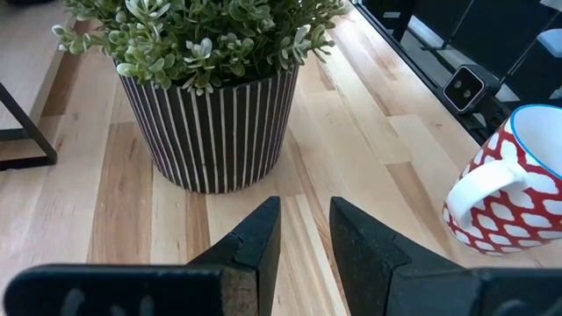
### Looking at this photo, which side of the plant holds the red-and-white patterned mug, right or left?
right

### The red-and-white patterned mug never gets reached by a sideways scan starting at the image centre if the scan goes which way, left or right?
left

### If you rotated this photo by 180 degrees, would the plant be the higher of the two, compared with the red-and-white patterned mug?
no

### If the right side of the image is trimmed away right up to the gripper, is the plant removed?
no

